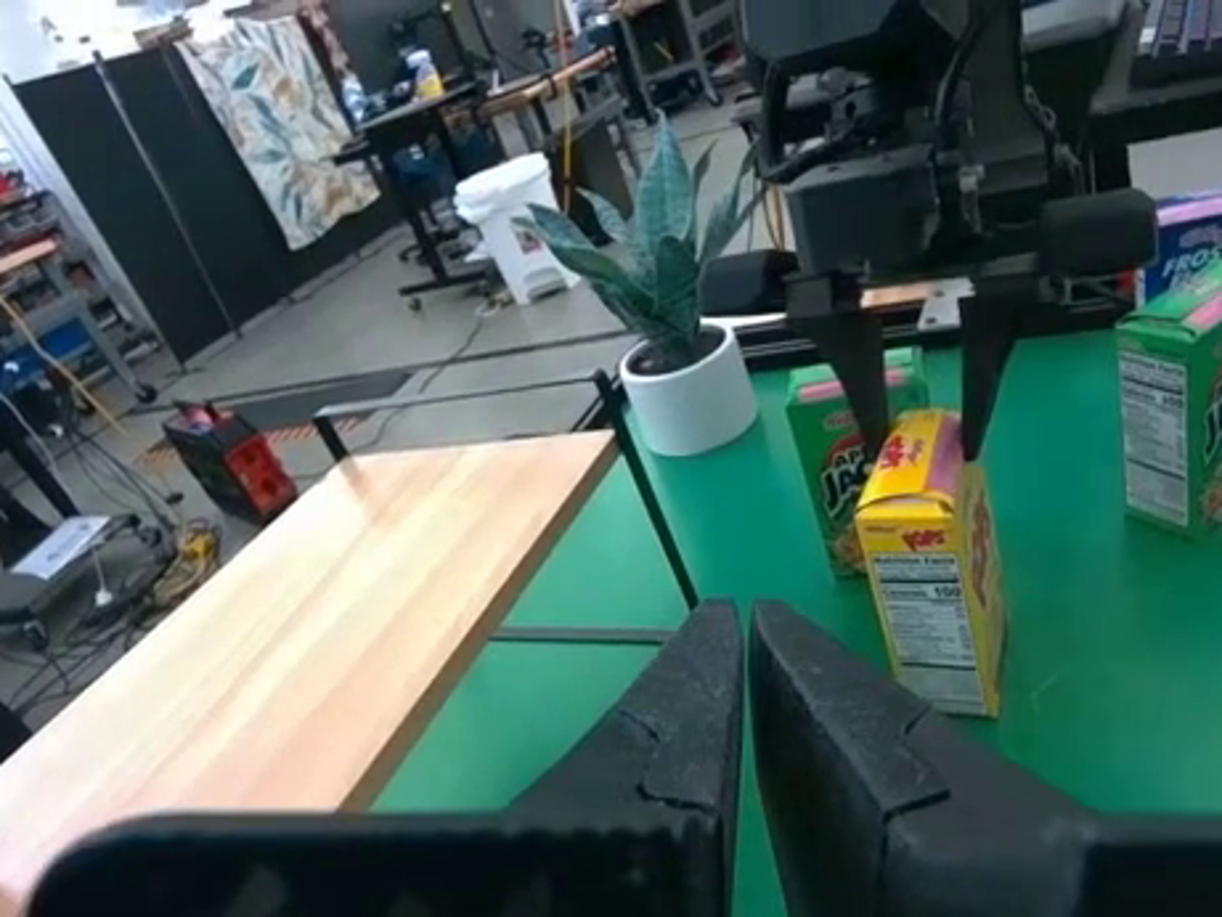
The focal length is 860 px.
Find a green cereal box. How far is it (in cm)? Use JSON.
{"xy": [1202, 343], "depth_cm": 39.2}
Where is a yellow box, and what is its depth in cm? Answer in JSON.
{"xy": [926, 512], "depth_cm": 34.4}
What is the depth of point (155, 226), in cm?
511.8
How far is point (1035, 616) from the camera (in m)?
0.441
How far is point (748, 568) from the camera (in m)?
0.551
